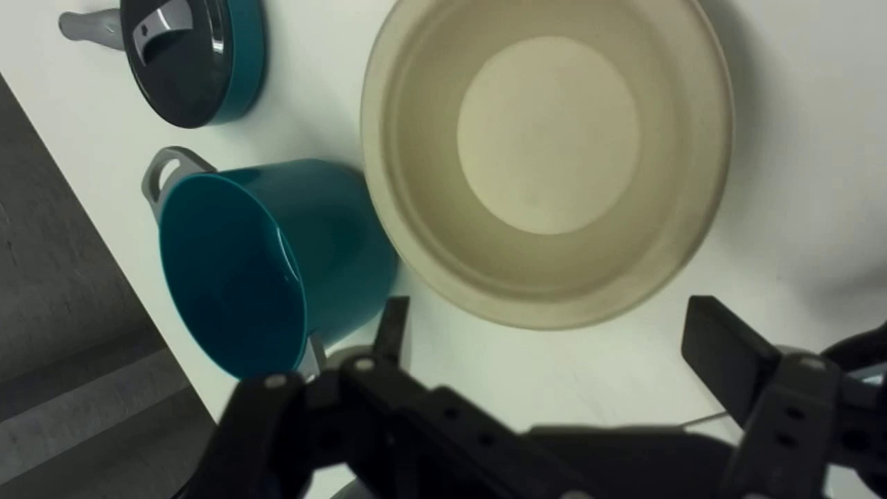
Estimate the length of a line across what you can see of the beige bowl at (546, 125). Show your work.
Actual span: about 15.3 cm
Edges: (366, 164), (727, 164)
Span in pixels = 727 - 366 = 361 px
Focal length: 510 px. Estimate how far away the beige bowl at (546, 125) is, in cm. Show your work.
Depth = focal length * actual span / span in pixels = 510 * 15.3 / 361 = 21.6 cm
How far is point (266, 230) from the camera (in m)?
0.335
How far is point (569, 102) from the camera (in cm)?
22.1
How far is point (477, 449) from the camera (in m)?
0.083
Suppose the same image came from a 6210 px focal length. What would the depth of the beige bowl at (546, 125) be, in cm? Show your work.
Depth = focal length * actual span / span in pixels = 6210 * 15.3 / 361 = 263.2 cm
